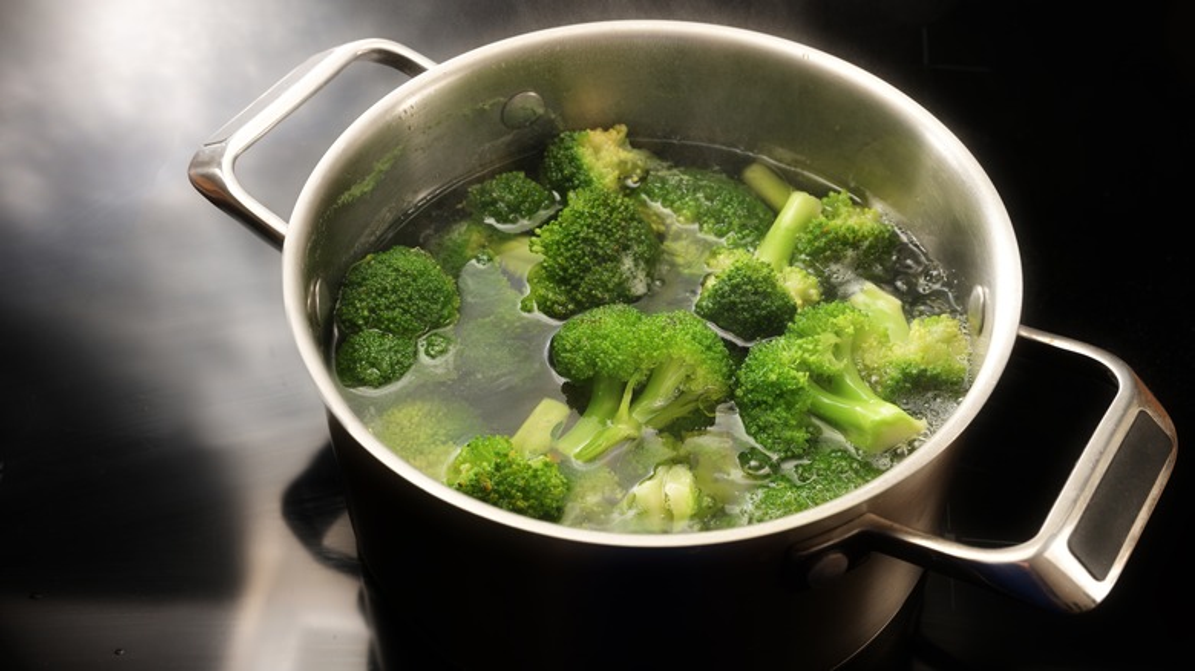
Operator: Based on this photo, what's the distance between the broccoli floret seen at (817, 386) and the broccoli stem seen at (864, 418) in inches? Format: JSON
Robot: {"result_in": 0.8}
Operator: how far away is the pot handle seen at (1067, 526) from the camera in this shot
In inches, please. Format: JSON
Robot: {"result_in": 20.7}
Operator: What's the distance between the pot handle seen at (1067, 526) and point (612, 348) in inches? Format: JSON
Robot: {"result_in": 6.4}
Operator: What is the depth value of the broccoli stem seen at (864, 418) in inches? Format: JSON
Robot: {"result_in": 24.0}
